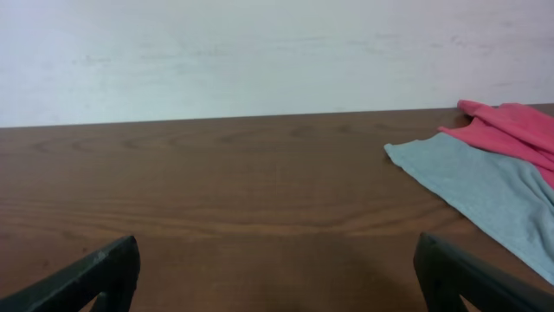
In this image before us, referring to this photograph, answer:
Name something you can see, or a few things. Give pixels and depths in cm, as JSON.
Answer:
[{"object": "white wall", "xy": [259, 52], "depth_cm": 55.4}]

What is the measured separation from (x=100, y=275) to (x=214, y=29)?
0.537 metres

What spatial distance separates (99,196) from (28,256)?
0.108m

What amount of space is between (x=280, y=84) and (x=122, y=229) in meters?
0.393

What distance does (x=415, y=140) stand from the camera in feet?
1.547

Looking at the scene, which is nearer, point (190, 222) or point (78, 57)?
point (190, 222)

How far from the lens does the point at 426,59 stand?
54.3 cm

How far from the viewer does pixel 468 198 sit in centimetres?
34.6

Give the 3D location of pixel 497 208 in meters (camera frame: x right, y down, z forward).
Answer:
(0.264, 0.064, 0.329)

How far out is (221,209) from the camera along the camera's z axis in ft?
1.187

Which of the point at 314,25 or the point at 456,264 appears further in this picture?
the point at 314,25

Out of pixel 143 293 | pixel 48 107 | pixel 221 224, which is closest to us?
pixel 143 293

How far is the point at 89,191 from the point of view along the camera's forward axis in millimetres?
414

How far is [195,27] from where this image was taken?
536mm

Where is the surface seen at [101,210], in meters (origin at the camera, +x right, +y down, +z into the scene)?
(-0.233, 0.075, 0.377)

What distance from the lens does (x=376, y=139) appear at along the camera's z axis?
1.622 ft

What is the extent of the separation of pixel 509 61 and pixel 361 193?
17.34 inches

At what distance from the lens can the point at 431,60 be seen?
21.38 inches
